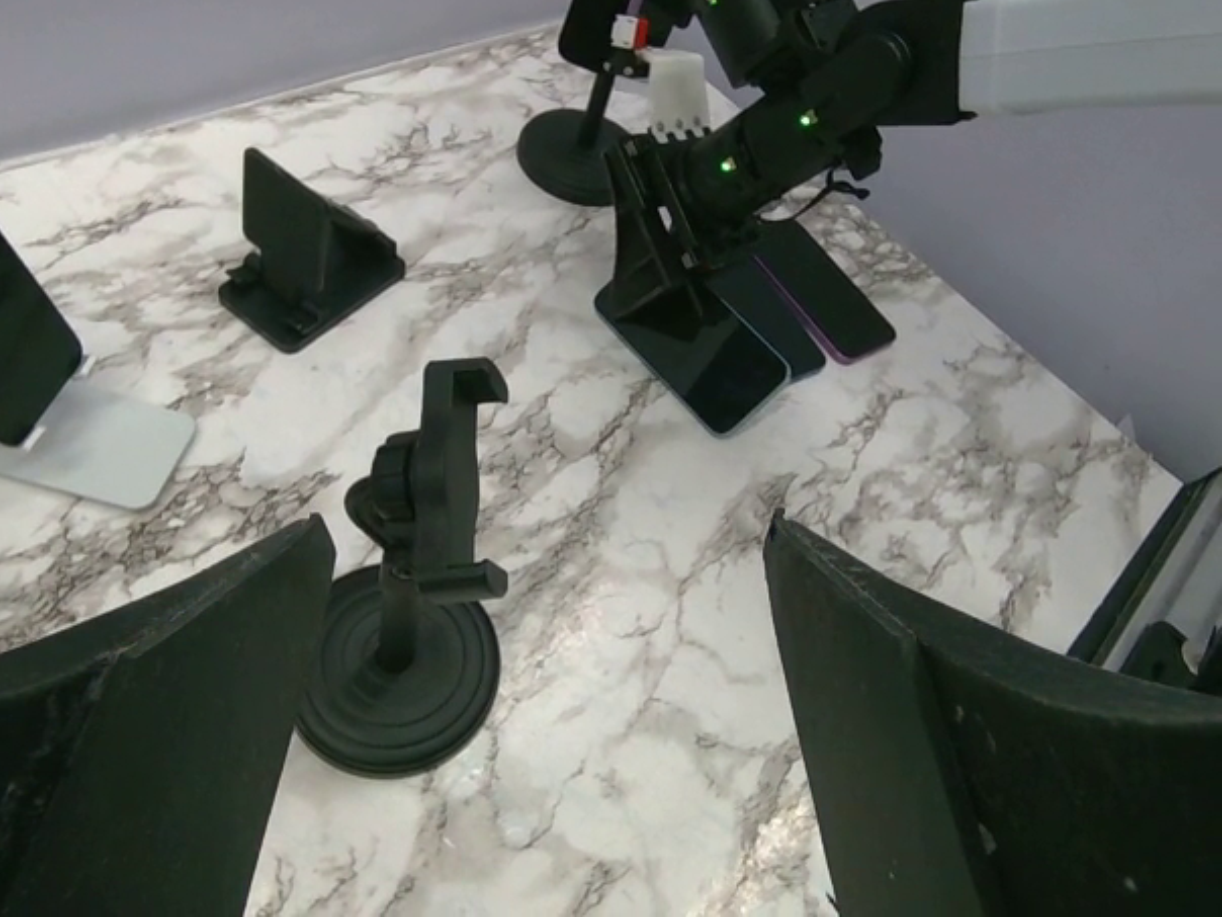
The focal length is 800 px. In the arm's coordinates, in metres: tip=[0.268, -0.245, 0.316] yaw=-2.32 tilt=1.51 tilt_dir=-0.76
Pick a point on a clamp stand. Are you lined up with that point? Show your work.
Clamp stand: at (423, 555)
Spot straight below the gripper: (427, 831)
Offset right in the image ≈ -0.021 m
Offset up in the image ≈ 0.039 m
Image right, in the arm's axes = (cos(yaw), sin(yaw)) = (cos(-2.32), sin(-2.32)) = (-0.681, -0.732)
Image up, in the arm's axes = (-sin(yaw), cos(yaw)) = (0.732, -0.681)
Move = offset right * image right + offset up * image up = -0.021 * (-0.681, -0.732) + 0.039 * (0.732, -0.681) = (0.043, -0.011) m
New position = tip + move = (0.268, -0.245) + (0.043, -0.011) = (0.311, -0.256) m
Distance to move = sqrt(0.043^2 + (-0.011)^2) = 0.044 m
Lined up (within 0.02 m)? 0.044 >= 0.02, so no
